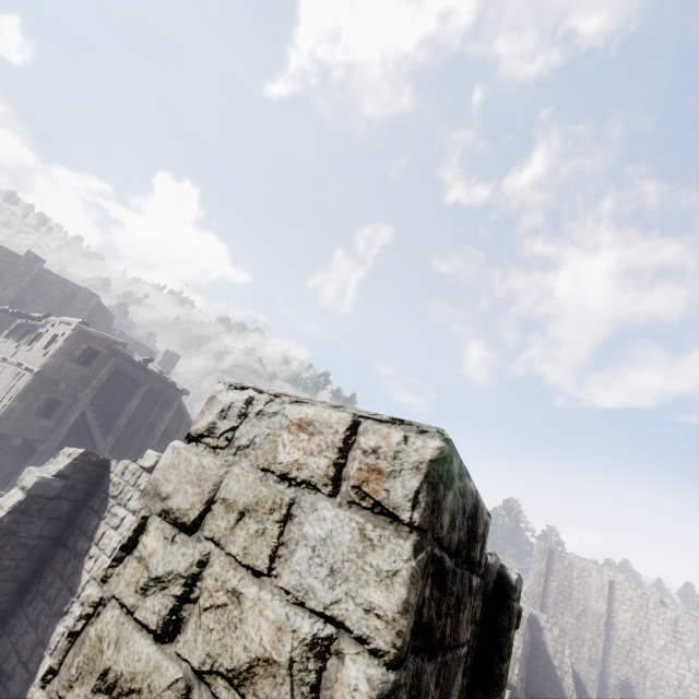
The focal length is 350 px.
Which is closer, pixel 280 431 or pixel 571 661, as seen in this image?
pixel 280 431

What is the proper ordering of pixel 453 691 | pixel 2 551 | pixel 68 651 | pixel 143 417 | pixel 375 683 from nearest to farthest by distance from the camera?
pixel 375 683 → pixel 68 651 → pixel 453 691 → pixel 2 551 → pixel 143 417

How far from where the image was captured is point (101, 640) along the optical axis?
134 cm

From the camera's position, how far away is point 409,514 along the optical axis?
114 centimetres

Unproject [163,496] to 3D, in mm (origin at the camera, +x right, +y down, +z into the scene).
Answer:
(-841, 663, 1578)

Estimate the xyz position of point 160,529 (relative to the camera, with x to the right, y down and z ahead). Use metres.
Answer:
(-0.82, 0.78, 1.52)

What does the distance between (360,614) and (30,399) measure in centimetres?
2081

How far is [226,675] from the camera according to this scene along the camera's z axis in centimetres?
110

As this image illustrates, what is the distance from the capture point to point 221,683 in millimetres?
1091

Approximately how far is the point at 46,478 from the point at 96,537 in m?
1.92

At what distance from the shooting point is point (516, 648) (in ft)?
72.2

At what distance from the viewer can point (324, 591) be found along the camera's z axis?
3.66ft

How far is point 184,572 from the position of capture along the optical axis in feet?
4.44

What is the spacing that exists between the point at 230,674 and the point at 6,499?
1114 centimetres

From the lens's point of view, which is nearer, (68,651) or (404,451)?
(404,451)

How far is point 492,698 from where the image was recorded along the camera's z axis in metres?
4.06

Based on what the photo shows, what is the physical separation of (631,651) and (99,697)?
45392 millimetres

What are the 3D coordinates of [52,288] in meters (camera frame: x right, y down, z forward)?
(-23.94, -4.89, 28.22)

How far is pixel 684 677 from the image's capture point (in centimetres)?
2800

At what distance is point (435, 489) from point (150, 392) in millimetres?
24943

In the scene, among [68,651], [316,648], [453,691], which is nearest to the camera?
[316,648]

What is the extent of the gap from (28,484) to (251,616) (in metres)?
10.8

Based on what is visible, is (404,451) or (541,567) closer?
(404,451)
